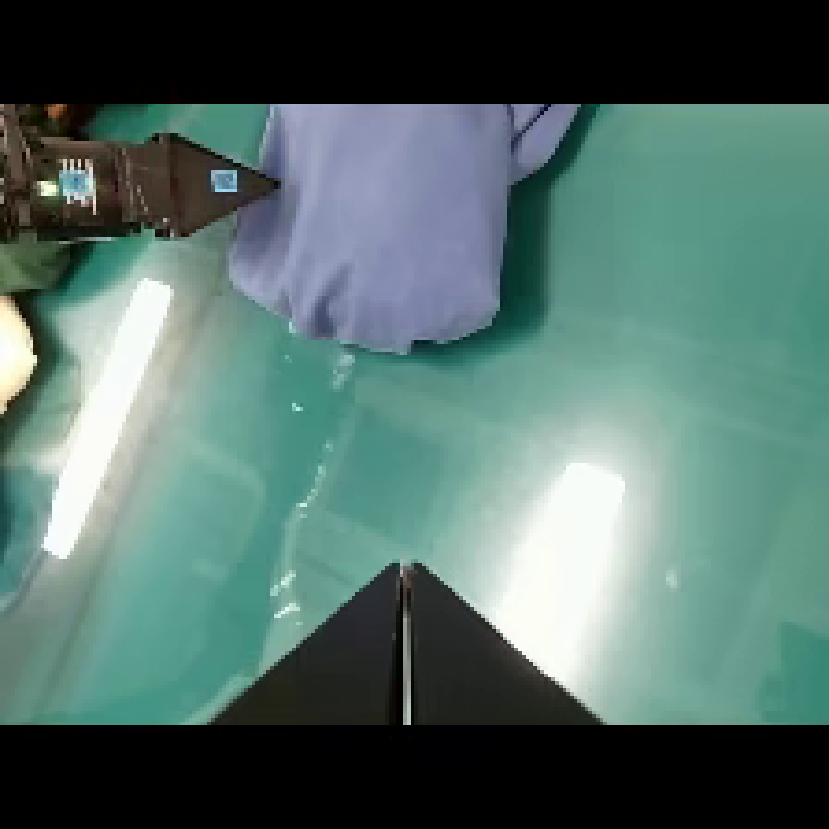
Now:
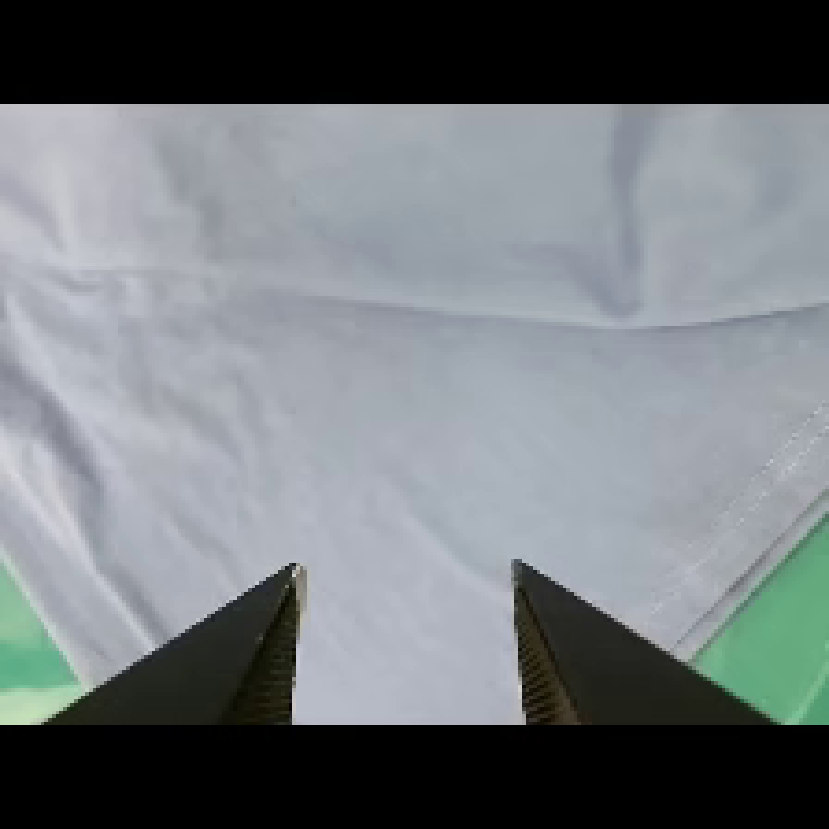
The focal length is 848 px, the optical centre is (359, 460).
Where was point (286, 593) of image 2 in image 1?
on the gripper
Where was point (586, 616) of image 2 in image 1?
on the gripper
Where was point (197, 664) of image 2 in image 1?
on the gripper
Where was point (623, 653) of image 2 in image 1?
on the gripper
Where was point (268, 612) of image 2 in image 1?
on the gripper
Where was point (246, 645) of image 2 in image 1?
on the gripper
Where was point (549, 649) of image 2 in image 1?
on the gripper
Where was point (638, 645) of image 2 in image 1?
on the gripper
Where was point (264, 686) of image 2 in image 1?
on the gripper
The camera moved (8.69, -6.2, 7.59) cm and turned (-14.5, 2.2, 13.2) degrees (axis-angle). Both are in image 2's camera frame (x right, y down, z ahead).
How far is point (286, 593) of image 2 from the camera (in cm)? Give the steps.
Match in image 1: it moves with the camera, so can't triangulate
Depth ≈ 15.0 cm
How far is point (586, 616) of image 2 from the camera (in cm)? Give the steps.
Match in image 1: it moves with the camera, so can't triangulate
Depth ≈ 14.2 cm
